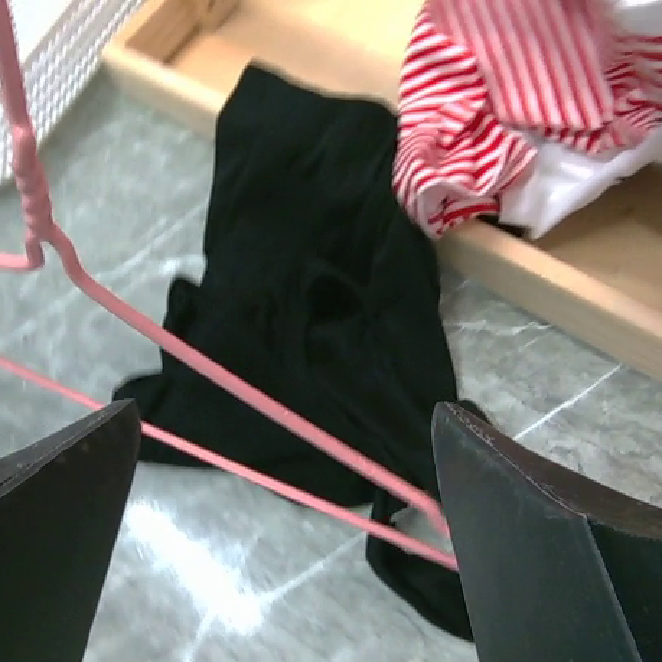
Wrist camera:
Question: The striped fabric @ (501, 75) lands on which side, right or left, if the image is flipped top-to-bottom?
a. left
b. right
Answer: b. right

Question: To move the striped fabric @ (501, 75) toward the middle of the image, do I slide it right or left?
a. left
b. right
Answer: a. left

